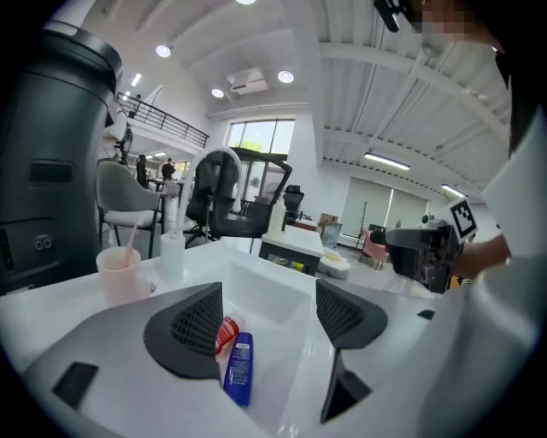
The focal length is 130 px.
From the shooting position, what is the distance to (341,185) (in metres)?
4.06

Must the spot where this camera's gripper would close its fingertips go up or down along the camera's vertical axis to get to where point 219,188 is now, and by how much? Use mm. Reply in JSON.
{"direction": "up", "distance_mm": 255}

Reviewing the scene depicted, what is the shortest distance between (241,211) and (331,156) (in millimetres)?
4207

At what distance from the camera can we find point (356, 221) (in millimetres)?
4017

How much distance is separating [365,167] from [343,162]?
2.682ft

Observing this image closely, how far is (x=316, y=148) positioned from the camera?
299.3 cm

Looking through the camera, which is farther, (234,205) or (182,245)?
(234,205)

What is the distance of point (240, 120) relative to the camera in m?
5.01

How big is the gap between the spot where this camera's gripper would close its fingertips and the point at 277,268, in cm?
33.0

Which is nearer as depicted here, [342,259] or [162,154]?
[342,259]

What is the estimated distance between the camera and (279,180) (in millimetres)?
892

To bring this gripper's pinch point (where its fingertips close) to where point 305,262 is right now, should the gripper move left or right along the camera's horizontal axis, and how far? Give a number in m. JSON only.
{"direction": "right", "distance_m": 0.207}

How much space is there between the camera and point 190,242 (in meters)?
1.32

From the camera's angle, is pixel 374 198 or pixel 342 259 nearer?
pixel 342 259

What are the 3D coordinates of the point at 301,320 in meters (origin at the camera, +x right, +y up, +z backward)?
(0.085, -0.274, -0.297)

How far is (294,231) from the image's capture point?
1.18 meters

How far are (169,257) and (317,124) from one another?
2853 millimetres

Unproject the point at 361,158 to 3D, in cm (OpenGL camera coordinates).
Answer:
(278.2, 188.9, -326.2)

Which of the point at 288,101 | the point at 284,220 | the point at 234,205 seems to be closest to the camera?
the point at 234,205

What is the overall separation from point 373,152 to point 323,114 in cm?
181.8

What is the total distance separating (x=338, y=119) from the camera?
6.448ft

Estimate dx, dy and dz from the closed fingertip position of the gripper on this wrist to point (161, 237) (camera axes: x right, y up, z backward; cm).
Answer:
(-23.8, 1.7, -11.7)

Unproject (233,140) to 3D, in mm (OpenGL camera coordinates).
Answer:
(-1701, 3721, -5367)

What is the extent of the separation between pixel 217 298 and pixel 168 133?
6.31 meters

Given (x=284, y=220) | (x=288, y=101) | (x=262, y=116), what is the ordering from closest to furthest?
(x=284, y=220), (x=288, y=101), (x=262, y=116)

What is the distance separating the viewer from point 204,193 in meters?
1.25

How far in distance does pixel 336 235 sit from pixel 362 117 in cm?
320.0
